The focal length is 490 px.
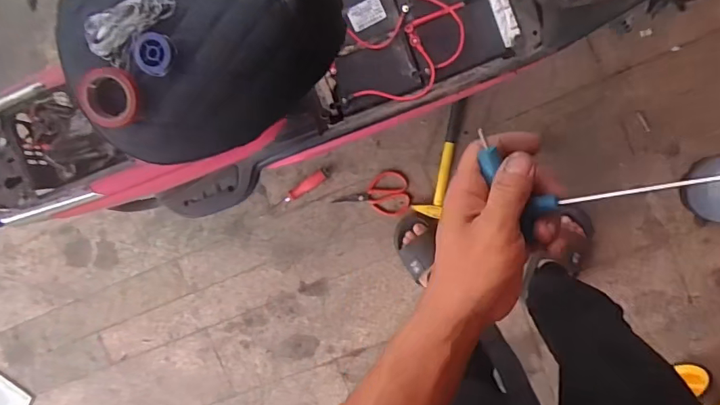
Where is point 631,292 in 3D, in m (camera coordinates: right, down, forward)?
(0.630, 0.209, 1.136)

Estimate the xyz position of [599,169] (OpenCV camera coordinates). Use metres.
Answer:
(0.559, -0.077, 1.143)

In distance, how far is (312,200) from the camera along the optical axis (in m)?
1.25

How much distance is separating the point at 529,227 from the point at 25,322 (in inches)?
58.48

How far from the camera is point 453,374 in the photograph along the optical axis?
0.33m

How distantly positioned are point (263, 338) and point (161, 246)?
389mm

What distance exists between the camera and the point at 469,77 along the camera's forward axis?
0.86 metres

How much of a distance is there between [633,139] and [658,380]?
68.2 centimetres

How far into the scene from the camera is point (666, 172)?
1104 mm

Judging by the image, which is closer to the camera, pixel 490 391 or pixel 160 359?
pixel 490 391

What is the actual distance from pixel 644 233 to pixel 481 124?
0.45 meters

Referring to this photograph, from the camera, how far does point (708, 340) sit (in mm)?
1113

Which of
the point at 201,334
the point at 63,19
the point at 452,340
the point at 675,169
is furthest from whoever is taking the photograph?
the point at 201,334

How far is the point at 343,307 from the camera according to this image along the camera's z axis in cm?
124.3

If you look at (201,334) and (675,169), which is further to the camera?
(201,334)

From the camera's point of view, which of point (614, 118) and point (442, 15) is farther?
point (614, 118)

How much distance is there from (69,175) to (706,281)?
1.29 m

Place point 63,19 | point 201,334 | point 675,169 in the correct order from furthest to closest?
point 201,334, point 675,169, point 63,19

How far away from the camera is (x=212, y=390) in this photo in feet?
4.28

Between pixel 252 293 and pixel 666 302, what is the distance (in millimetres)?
1006

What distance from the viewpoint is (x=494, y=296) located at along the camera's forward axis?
1.013ft

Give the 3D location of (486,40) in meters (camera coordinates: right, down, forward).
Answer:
(0.219, -0.280, 0.848)

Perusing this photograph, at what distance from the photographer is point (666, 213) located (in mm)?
1119
